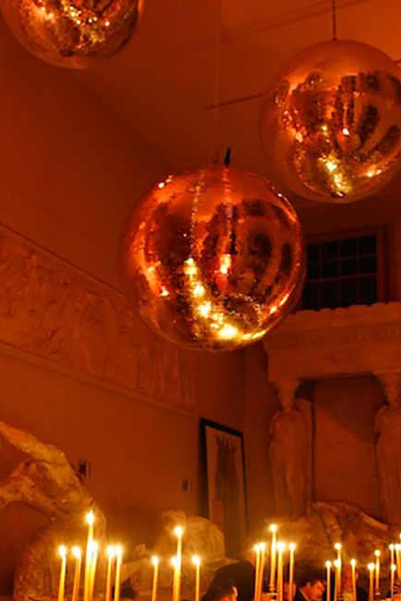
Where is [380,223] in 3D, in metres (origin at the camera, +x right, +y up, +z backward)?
(3.03, 1.28, -12.01)

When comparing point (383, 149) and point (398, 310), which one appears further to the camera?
point (398, 310)

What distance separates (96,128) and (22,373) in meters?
3.39

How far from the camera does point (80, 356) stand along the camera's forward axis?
298 inches

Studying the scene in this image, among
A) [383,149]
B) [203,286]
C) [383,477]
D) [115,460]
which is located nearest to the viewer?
[203,286]

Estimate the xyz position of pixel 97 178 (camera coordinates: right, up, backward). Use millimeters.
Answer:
(-1233, 1453, -8525)

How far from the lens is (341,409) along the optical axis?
451 inches

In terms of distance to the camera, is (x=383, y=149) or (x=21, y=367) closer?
(x=383, y=149)

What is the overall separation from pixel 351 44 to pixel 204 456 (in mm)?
7781

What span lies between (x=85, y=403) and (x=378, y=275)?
605 cm

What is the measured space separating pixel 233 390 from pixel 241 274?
937 centimetres

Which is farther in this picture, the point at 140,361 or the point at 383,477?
the point at 383,477

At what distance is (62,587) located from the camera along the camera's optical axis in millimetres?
2339

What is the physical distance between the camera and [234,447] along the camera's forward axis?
11138mm

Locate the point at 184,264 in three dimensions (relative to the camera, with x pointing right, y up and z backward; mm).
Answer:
(-53, 118, -2378)

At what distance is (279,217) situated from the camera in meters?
2.47

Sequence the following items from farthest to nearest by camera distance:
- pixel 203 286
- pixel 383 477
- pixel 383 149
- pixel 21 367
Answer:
1. pixel 383 477
2. pixel 21 367
3. pixel 383 149
4. pixel 203 286

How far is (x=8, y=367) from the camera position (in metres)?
6.60

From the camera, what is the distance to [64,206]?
7819 millimetres

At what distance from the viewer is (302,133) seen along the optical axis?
3025mm

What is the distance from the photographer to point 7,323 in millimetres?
6559

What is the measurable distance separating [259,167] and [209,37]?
312 centimetres

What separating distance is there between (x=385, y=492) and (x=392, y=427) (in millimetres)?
968
